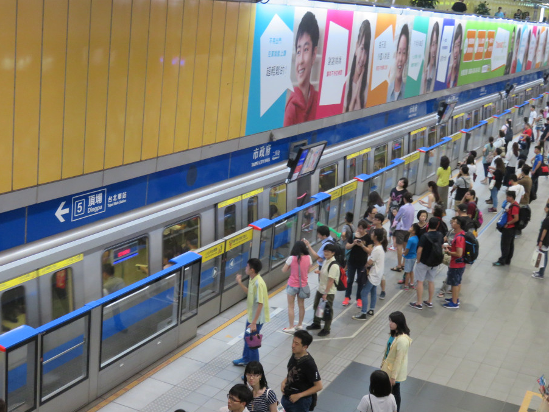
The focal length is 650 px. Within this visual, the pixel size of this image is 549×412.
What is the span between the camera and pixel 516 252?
42.4 ft

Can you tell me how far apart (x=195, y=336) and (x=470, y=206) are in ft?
18.8

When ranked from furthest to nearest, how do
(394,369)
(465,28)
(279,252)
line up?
(465,28)
(279,252)
(394,369)

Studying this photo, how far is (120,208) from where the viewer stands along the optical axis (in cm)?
813

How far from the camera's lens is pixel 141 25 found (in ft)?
25.0

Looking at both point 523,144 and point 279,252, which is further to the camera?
point 523,144

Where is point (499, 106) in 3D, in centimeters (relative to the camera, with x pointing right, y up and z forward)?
(1034, 455, 3014)

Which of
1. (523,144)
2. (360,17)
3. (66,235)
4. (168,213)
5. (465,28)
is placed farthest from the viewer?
(465,28)

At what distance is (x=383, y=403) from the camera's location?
5116 mm

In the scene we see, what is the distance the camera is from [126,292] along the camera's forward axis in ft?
23.3

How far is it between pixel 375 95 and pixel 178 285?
908 cm

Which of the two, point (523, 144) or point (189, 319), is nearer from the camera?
point (189, 319)

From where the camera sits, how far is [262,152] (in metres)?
11.5

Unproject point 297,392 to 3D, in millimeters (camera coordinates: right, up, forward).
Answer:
(190, -1568, 5507)

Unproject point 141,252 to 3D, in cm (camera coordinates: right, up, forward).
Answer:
(-171, -60, 838)

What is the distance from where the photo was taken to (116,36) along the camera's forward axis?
23.9ft

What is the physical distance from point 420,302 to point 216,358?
343 centimetres

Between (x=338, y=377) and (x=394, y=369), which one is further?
(x=338, y=377)

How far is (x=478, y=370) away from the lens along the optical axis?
319 inches

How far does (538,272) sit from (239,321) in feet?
18.9

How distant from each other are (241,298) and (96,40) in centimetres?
446

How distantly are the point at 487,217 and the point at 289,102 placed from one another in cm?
615

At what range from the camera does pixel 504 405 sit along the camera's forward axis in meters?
7.33
